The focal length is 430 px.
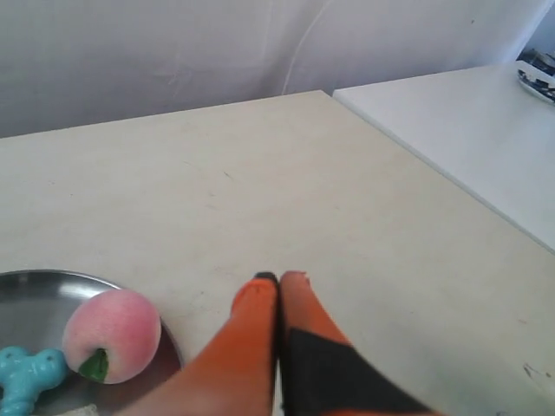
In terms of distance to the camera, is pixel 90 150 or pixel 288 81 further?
pixel 288 81

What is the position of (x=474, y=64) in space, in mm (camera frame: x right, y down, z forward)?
(889, -556, 1927)

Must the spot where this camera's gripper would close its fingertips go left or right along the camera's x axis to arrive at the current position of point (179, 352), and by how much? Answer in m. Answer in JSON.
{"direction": "left", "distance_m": 0.098}

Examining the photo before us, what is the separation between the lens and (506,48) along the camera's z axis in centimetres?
207.7

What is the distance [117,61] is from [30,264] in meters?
0.437

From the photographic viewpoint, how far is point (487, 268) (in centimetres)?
70.9

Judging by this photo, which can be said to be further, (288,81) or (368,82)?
(368,82)

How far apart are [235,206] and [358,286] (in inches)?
8.20

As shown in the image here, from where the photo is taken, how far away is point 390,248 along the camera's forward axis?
66.9cm

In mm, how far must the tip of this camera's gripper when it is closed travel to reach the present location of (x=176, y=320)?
371

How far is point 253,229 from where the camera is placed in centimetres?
60.5

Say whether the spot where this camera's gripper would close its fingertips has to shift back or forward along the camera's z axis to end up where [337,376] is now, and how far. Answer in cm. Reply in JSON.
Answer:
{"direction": "back", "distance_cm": 5.0}

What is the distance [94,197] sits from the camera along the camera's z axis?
559 mm

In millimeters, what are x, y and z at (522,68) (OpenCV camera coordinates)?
(1113, -543, 1949)

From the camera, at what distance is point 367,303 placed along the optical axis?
56.2cm

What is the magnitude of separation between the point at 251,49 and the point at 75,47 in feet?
1.296

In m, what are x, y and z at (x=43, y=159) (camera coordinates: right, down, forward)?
(-0.315, -0.041, 0.586)

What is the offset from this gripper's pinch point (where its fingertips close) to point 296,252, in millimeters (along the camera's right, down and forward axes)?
(27, 57, 476)

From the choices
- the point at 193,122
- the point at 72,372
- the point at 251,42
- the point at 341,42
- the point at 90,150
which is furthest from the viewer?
the point at 341,42

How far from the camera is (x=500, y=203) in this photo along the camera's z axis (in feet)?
2.876

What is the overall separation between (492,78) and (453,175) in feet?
3.286

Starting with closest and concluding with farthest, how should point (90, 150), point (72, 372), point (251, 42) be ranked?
point (72, 372)
point (90, 150)
point (251, 42)

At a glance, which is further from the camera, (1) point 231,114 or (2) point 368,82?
(2) point 368,82

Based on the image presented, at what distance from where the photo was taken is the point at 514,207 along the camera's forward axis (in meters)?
0.882

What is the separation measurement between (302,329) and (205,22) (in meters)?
0.850

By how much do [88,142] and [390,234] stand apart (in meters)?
0.491

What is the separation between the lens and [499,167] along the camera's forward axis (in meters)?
1.017
